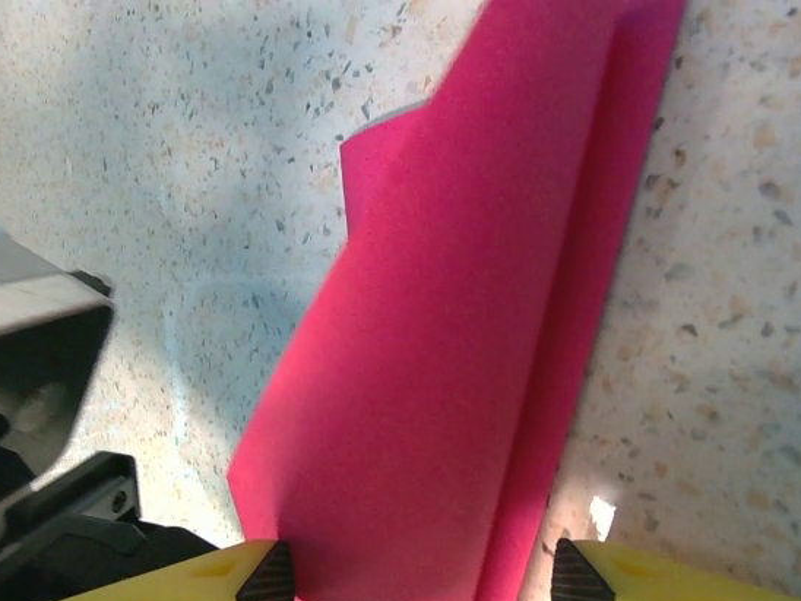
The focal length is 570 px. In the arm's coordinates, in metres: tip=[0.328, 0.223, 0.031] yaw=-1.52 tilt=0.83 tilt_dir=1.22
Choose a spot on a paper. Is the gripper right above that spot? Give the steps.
Paper: at (401, 446)
Where the gripper would land: (432, 564)
Offset right in the image: about -0.001 m
Offset up in the image: about 0.021 m
Image right, in the arm's axes = (cos(yaw), sin(yaw)) = (cos(-1.52), sin(-1.52)) = (0.051, -0.999)
Image up, in the arm's axes = (-sin(yaw), cos(yaw)) = (0.999, 0.051)
Move = offset right * image right + offset up * image up = -0.001 * (0.051, -0.999) + 0.021 * (0.999, 0.051) = (0.021, 0.002) m
New position = tip + move = (0.328, 0.223) + (0.021, 0.002) = (0.349, 0.225) m
Distance to move = sqrt(0.021^2 + 0.002^2) = 0.021 m
Lined up (within 0.02 m)? 0.021 >= 0.02, so no
